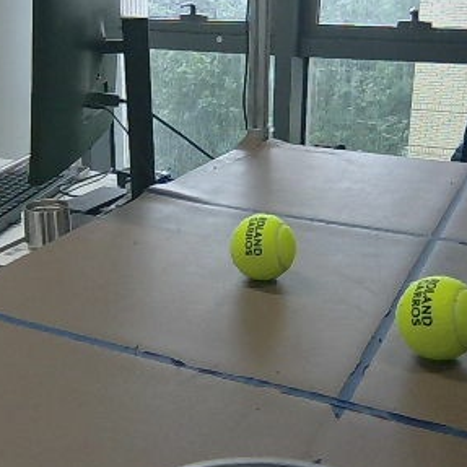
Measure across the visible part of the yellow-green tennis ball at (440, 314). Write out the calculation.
True span ≈ 6.5 cm
Endpoints: (440, 277), (440, 358)
Apparent span = 358 − 277 = 81 px
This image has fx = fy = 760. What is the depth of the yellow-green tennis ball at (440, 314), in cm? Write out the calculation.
Depth = focal length × true span ÷ apparent span = 760 × 6.5 ÷ 81 = 61.0 cm
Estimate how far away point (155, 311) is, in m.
0.72
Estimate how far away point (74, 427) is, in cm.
53.0
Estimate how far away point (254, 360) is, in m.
0.63
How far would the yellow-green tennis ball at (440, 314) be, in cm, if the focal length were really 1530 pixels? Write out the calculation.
Depth = focal length × true span ÷ apparent span = 1530 × 6.5 ÷ 81 = 122.8 cm
